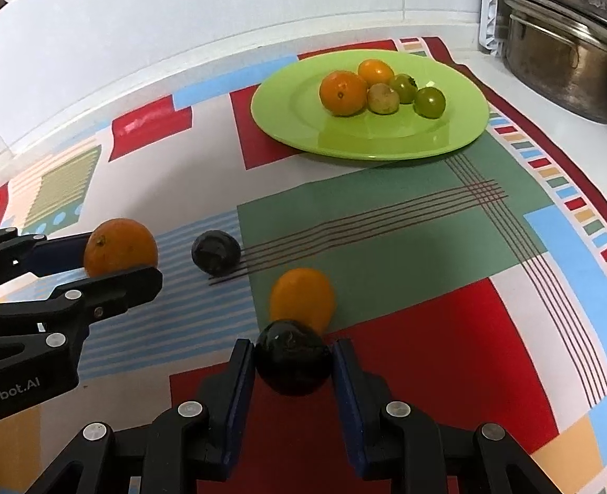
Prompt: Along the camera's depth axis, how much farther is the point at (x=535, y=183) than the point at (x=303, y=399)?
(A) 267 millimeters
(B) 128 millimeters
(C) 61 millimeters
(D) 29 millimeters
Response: C

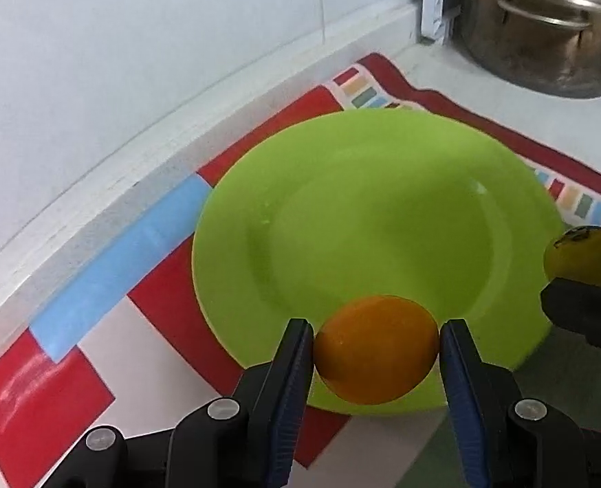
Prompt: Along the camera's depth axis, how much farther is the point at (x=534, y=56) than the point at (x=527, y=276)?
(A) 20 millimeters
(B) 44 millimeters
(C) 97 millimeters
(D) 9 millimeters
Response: C

